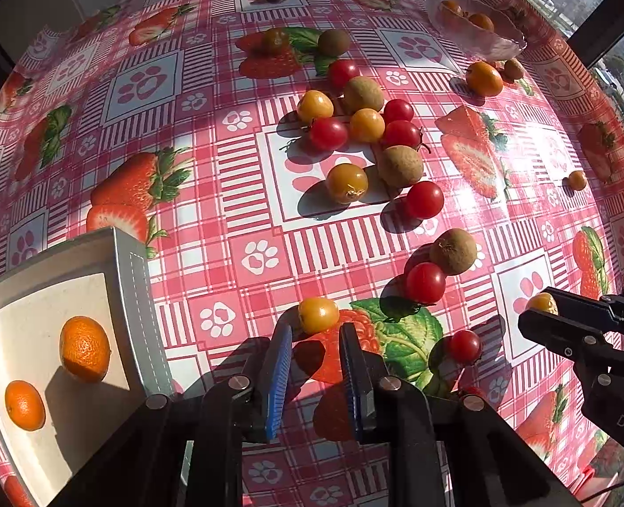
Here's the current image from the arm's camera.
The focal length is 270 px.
[request] Tell me the distance from the viewpoint to the red cherry tomato @ <425, 282>. In centimeters, please. Tell me briefly.
[reply] The camera sees the red cherry tomato @ <425, 282> at a depth of 13.3 cm.
[request] If I'm looking through this camera, how far away is the spot at pixel <215, 237> (centimeters)? Tell me briefly.
[reply] The spot at pixel <215, 237> lies at roughly 14.7 cm from the camera.
[request] Depth to the small yellow tomato @ <318, 313>, please. In centimeters, please. Tell me briefly.
[reply] Looking through the camera, the small yellow tomato @ <318, 313> is about 12.8 cm away.
[request] I'd like the distance from the camera to the brown longan @ <454, 251>. In centimeters, please. Tell me briefly.
[reply] From where the picture was taken, the brown longan @ <454, 251> is about 13.3 cm away.
